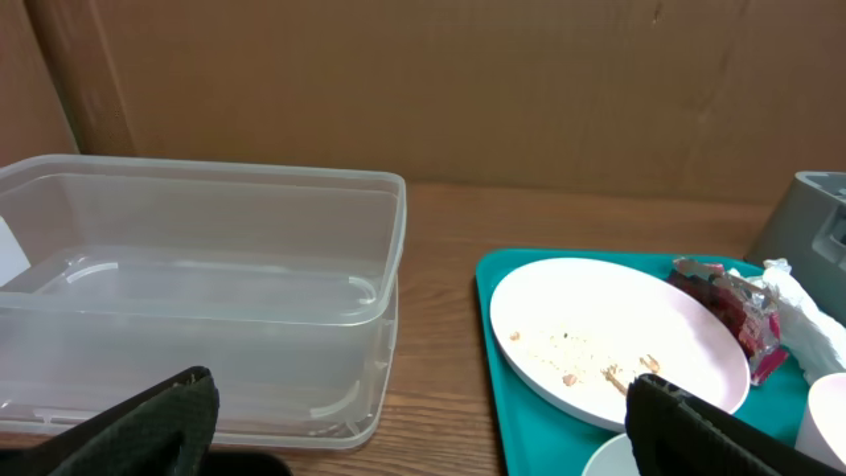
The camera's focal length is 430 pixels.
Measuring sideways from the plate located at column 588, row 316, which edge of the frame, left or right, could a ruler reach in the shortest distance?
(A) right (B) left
(A) right
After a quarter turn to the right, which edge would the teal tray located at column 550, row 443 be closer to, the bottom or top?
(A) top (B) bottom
(B) bottom
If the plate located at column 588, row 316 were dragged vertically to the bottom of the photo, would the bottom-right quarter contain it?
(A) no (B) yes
(B) yes
